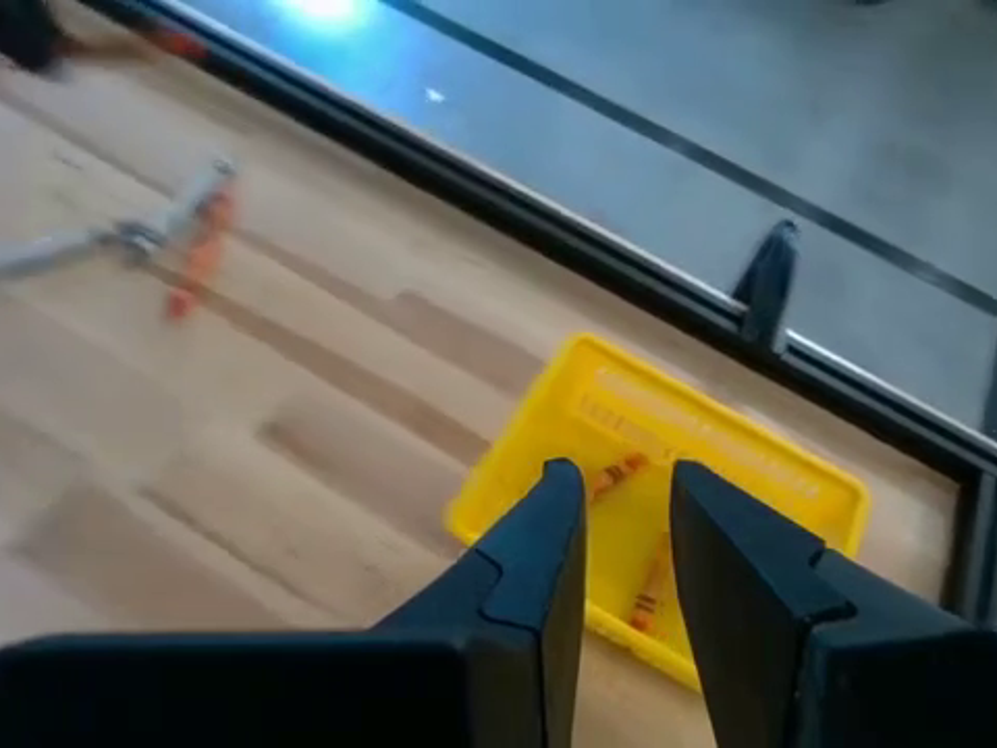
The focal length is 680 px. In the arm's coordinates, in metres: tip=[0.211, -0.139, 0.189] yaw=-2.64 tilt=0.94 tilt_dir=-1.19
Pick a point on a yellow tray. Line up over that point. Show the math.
Yellow tray: pixel (605, 412)
Where the gripper would land: (517, 684)
Error right in the image ≈ 0.036 m
Error up in the image ≈ 0.123 m
Image right, in the arm's axes = (cos(yaw), sin(yaw)) = (cos(-2.64), sin(-2.64)) = (-0.877, -0.481)
Image up, in the arm's axes = (-sin(yaw), cos(yaw)) = (0.481, -0.877)
Move = error right · image right + error up · image up = 0.036 · (-0.877, -0.481) + 0.123 · (0.481, -0.877) = (0.028, -0.125) m
New position = tip + move = (0.211, -0.139) + (0.028, -0.125) = (0.239, -0.264) m
Distance to move = √(0.028² + (-0.125)²) = 0.128 m
Lined up already (within 0.02 m)? 0.128 ≥ 0.02, so no
